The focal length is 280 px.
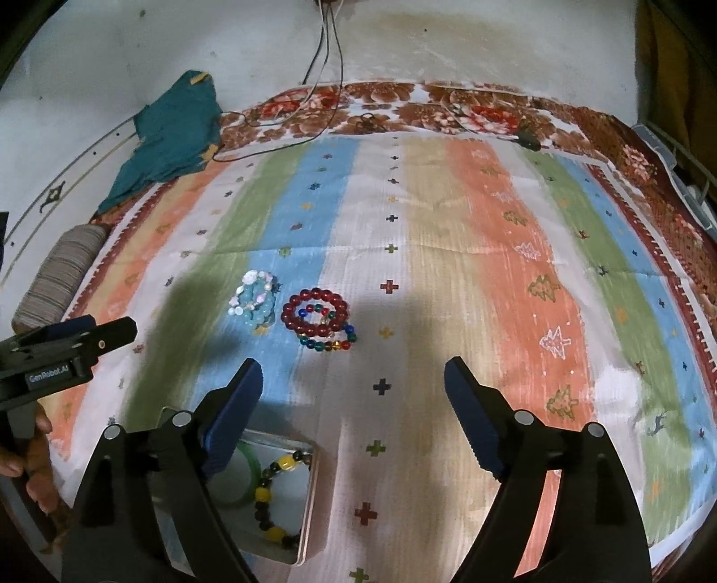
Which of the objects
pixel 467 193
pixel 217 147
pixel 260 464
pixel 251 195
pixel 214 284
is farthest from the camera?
pixel 217 147

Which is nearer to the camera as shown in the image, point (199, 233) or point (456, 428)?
point (456, 428)

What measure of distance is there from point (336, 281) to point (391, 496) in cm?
23.6

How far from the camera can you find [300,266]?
1.143 feet

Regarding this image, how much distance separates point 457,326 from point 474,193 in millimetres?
261

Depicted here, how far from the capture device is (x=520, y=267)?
30.3 cm

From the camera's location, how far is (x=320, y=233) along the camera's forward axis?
1.255ft

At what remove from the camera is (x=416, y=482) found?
181 millimetres

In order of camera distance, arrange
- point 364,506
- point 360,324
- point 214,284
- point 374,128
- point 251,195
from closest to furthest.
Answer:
1. point 364,506
2. point 360,324
3. point 214,284
4. point 251,195
5. point 374,128

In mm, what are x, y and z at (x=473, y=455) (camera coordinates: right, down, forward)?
(98, 138, 190)

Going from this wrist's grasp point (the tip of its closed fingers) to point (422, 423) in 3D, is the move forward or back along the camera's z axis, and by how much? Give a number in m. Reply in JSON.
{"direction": "forward", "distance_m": 0.085}

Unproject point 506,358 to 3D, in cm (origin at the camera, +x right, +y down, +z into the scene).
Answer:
(14.7, 6.5, 24.0)

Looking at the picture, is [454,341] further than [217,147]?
No

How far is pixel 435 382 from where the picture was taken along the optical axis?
0.775 feet

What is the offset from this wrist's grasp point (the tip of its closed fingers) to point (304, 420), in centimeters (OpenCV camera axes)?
(-4.9, 8.0, 10.1)

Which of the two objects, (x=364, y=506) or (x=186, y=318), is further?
(x=186, y=318)

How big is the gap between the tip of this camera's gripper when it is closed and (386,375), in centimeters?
12.7

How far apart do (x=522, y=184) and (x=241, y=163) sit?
2.085 feet

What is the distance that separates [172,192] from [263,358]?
1.978ft

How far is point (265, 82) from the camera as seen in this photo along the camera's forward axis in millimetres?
749

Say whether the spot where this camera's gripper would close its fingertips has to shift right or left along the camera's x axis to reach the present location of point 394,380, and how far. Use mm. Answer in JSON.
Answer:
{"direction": "right", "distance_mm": 32}

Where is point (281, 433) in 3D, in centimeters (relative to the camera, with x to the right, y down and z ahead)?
(-7.1, 12.9, 22.4)

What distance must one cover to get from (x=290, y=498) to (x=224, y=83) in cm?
122.0

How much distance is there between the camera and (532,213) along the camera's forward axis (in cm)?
36.8

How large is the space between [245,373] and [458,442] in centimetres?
19.2

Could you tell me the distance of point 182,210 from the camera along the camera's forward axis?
499 mm

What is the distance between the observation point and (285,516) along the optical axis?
0.170 m
